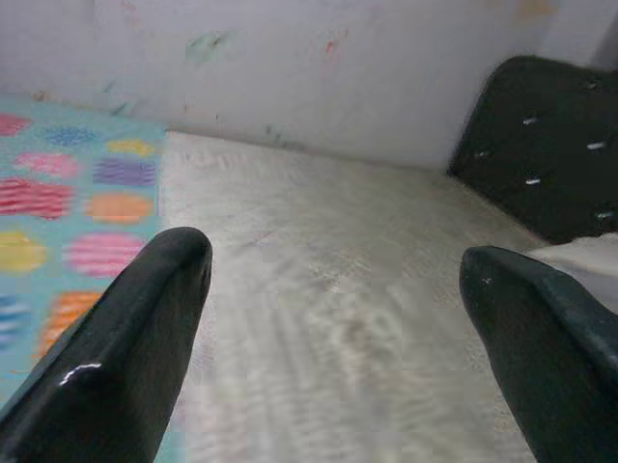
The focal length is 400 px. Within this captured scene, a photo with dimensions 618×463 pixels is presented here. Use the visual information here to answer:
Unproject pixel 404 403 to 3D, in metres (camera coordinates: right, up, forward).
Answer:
(0.131, -0.248, 0.563)

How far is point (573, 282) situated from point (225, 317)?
590 mm

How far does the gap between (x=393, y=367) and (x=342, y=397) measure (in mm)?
116

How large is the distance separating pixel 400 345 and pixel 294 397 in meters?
0.230

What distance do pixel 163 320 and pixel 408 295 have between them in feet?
2.580

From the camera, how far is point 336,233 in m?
0.966

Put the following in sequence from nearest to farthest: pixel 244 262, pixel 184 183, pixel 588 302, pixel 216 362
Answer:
pixel 588 302 → pixel 216 362 → pixel 244 262 → pixel 184 183

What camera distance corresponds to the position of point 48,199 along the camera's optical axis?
75.6 centimetres

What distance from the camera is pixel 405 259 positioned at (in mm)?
945

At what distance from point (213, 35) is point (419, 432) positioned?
47.13 inches

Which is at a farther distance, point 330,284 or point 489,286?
point 330,284

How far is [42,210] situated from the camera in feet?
2.372

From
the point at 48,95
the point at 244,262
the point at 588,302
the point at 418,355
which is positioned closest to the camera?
the point at 588,302

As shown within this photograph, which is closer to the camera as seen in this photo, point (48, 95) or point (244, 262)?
point (244, 262)

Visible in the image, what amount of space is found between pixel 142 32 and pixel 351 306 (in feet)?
3.310

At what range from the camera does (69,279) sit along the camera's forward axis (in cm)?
59.9

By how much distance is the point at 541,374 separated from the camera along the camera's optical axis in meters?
0.071

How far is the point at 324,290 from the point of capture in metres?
0.750

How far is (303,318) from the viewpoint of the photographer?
66.5 centimetres

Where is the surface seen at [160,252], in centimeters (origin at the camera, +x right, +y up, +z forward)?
(-3.2, -0.4, 8.2)

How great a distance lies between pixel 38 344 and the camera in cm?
49.0

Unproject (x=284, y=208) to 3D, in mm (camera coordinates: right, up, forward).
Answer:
(-73, 56, 1006)

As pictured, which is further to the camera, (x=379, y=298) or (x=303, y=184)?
(x=303, y=184)
